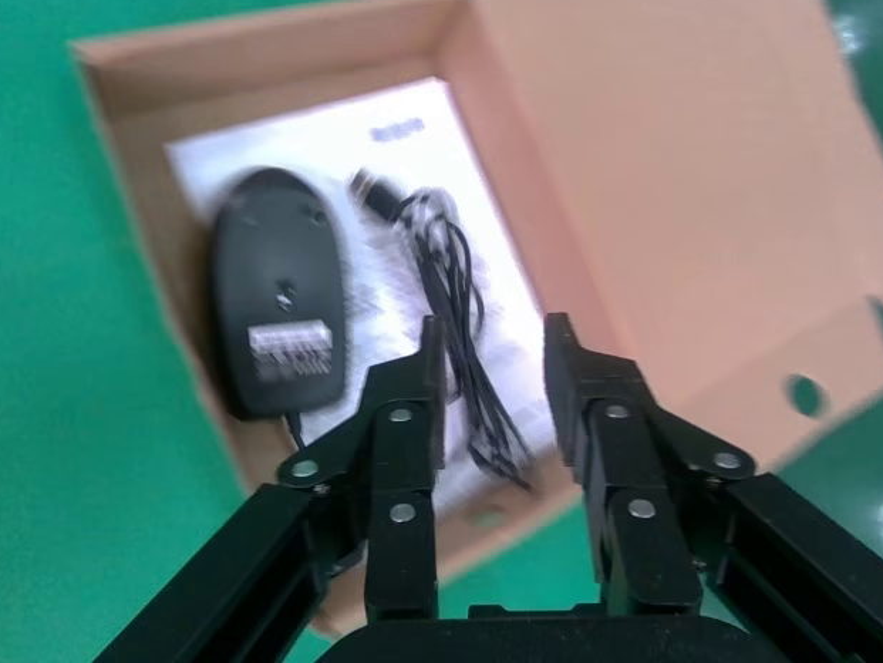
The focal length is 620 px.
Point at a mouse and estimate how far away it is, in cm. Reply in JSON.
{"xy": [273, 244], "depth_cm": 27.7}
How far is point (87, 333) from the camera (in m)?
0.263
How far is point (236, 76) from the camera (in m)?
0.286
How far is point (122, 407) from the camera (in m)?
0.263
